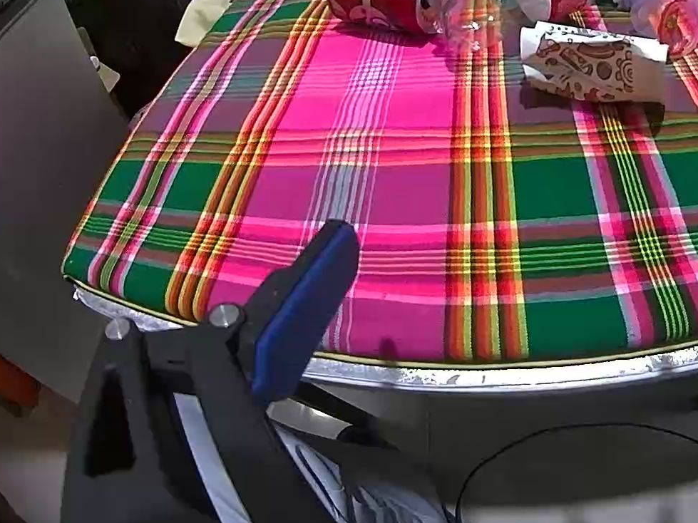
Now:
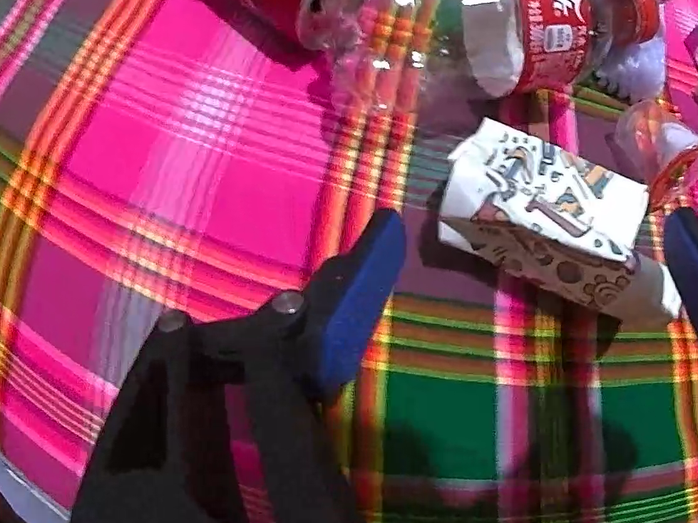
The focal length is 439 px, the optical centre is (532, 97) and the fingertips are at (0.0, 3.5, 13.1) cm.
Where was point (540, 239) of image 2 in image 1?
[577, 51]
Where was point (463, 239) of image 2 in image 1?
[539, 73]
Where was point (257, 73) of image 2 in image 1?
[397, 54]
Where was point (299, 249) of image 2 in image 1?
[447, 118]
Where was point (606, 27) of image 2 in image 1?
out of view
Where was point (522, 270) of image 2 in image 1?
[582, 89]
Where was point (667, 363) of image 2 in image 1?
out of view
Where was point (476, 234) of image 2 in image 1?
[545, 67]
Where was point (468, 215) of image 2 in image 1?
[534, 51]
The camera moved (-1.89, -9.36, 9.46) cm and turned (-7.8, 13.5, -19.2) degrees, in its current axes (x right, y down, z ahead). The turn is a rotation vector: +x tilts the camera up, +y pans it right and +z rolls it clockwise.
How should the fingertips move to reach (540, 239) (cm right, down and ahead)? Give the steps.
Match in image 1: (577, 51)
Lens distortion: small
With the camera's turn undone = (577, 51) rotated by (7.8, -13.5, 19.2) degrees = (498, -9)
Shift in y = -9 - 239 = -248 px
Pixels from centre = -9 - 97 = -106 px
Depth = (focal length * move down - pixels from centre * move ahead) / shift = (439 * (-9.36) - (-106) * 9.46) / (-248) = (-4109.04 - (-1002.76)) / (-248) = -3106.28 / (-248) = 12.5 cm
Right of the camera ~ 0.2 cm
Down from the camera ~ 4.2 cm
Offset = (right, down, depth) - fingertips = (0.2, 4.2, 12.5) - (0.0, 3.5, 13.1) = (0.2, 0.7, -0.6) cm
Between the fingers? yes
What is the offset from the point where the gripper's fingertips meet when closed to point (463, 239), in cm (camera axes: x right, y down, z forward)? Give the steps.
Match in image 1: (539, 73)
Lens distortion: small
With the camera's turn undone = (539, 73) rotated by (7.8, -13.5, 19.2) degrees = (453, -2)
Shift in y = -2 - 239 = -241 px
Pixels from centre = -2 - 97 = -99 px
Depth = (focal length * move down - pixels from centre * move ahead) / shift = (439 * (-9.36) - (-99) * 9.46) / (-241) = (-4109.04 - (-936.54)) / (-241) = -3172.5 / (-241) = 13.2 cm
Right of the camera ~ -2.2 cm
Down from the camera ~ 4.5 cm
Offset = (right, down, depth) - fingertips = (-2.2, 4.5, 13.2) - (0.0, 3.5, 13.1) = (-2.2, 1.0, 0.1) cm
Between the fingers? maybe
